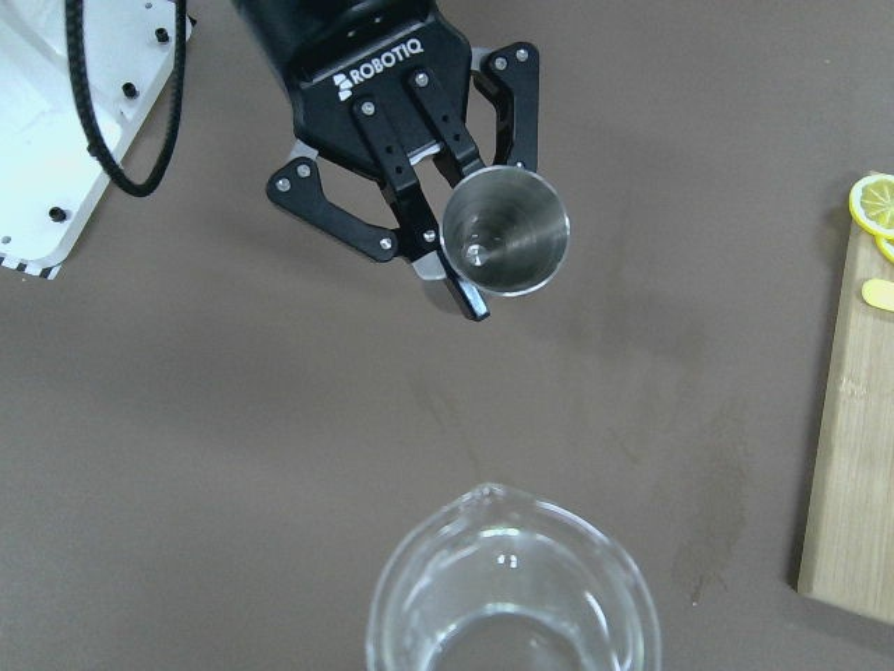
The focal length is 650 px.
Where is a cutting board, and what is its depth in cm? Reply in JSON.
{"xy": [848, 544], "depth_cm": 41.3}
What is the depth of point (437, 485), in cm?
44.0
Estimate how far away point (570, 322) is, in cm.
48.0
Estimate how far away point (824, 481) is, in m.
0.428
